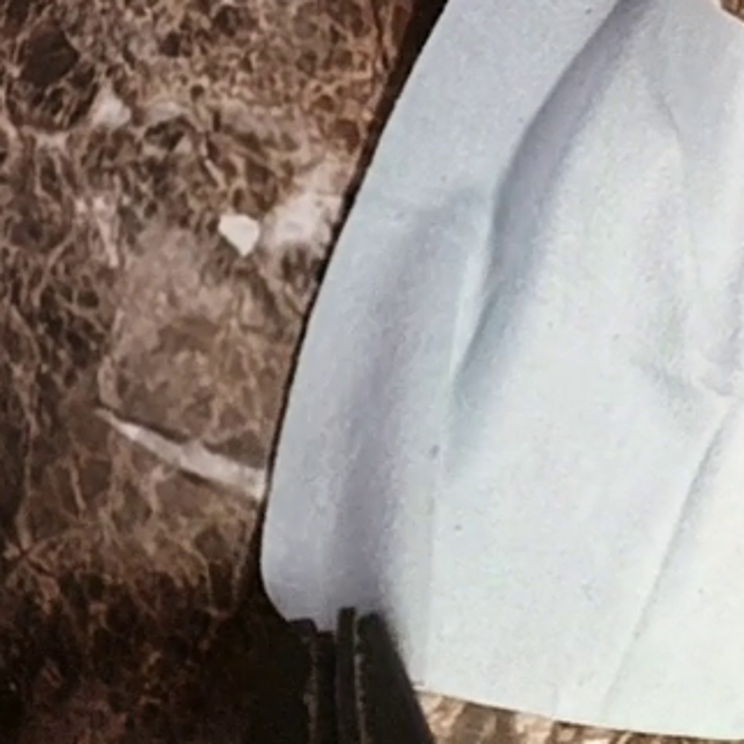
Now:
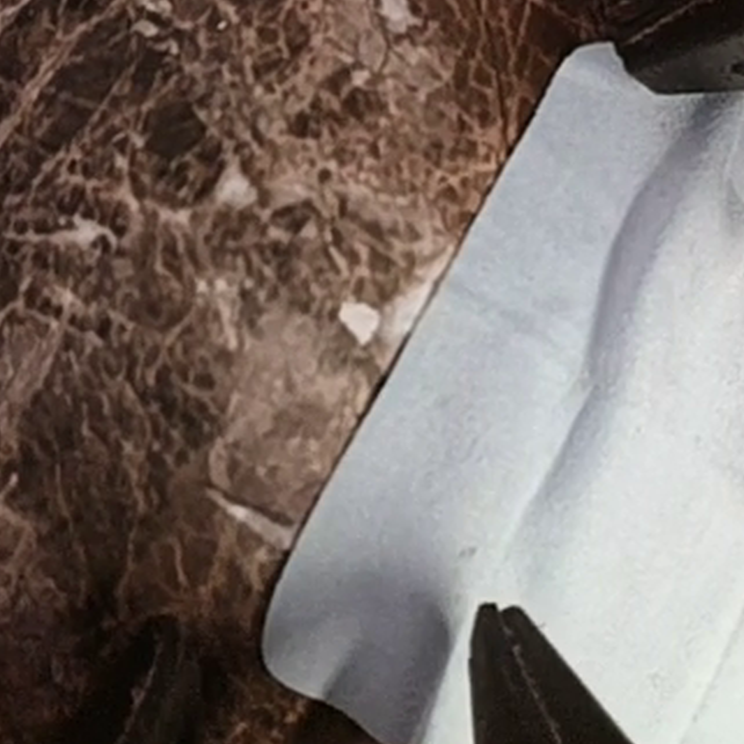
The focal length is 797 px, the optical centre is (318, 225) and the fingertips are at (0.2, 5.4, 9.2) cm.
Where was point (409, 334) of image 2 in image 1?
[319, 245]
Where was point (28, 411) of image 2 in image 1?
out of view
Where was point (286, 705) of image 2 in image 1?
[198, 631]
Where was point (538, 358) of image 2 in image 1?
[452, 258]
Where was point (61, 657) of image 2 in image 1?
out of view
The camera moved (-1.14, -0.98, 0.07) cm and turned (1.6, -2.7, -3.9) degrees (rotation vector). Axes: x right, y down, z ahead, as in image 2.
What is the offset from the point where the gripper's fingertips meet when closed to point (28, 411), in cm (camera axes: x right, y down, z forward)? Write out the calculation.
In image 1: out of view, so can't triangulate
Depth by eye ≈ 9.8 cm
Right of the camera ≈ -3.8 cm
Down from the camera ≈ 2.4 cm
Offset = (right, down, depth) - fingertips = (-3.8, 2.4, 9.8) - (0.2, 5.4, 9.2) = (-4.0, -3.0, 0.6) cm
Between the fingers? no
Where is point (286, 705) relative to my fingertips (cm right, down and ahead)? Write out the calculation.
In image 1: (198, 631)
Lens distortion: too large to triangulate
Depth by eye ≈ 9.9 cm
Right of the camera ≈ -0.5 cm
Down from the camera ≈ 6.8 cm
Offset = (right, down, depth) - fingertips = (-0.5, 6.8, 9.9) - (0.2, 5.4, 9.2) = (-0.7, 1.4, 0.7) cm
Between the fingers? maybe
